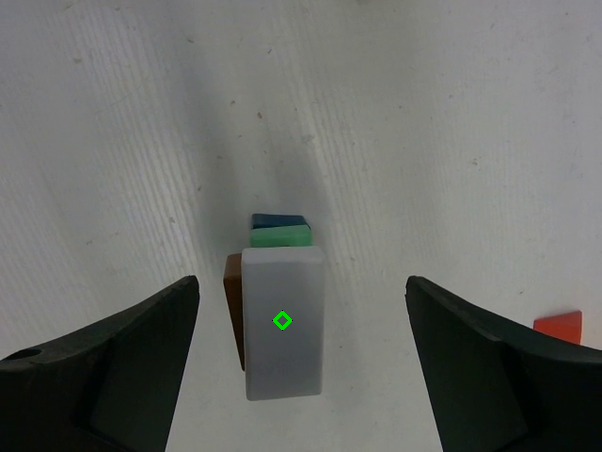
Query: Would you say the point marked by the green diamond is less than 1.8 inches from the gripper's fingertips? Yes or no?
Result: Yes
